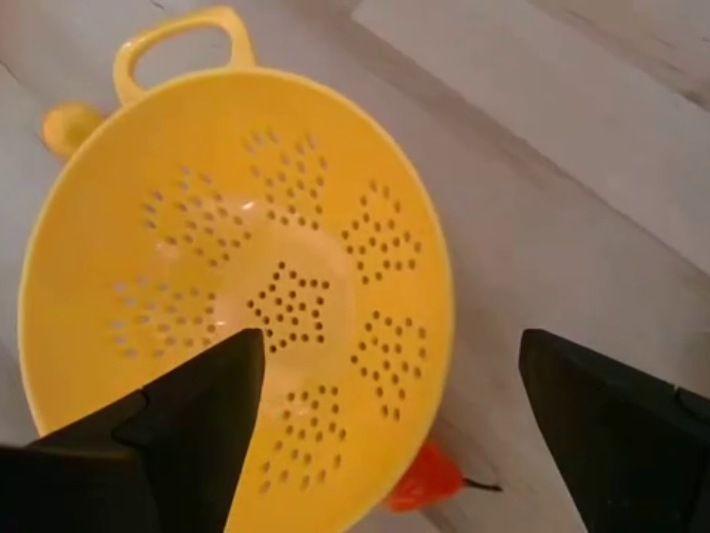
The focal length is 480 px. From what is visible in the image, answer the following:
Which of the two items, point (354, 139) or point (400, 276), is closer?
point (354, 139)

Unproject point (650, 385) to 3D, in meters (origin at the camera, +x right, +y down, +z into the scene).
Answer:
(0.046, 0.019, 0.075)

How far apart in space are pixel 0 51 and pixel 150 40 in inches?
7.88

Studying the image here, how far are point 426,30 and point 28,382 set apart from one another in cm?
20.6

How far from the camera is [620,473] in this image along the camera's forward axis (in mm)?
74

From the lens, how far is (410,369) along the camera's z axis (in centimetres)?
16.0

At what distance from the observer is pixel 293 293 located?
0.208 metres

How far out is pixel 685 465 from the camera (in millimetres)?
61

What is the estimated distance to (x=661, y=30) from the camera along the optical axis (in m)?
0.178

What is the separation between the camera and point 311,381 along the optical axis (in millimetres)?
196

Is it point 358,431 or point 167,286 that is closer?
point 358,431

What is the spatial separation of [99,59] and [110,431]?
0.857ft

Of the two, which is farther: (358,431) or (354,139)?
(358,431)

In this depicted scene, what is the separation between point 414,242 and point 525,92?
0.280ft

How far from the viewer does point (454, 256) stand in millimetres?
193

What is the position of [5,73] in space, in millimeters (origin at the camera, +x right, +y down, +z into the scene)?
(-207, -114, 280)

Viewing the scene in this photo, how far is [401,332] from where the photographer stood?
0.566 ft

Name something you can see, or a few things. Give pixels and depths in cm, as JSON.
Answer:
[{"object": "tiny red fruit", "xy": [428, 477], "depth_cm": 16.7}]
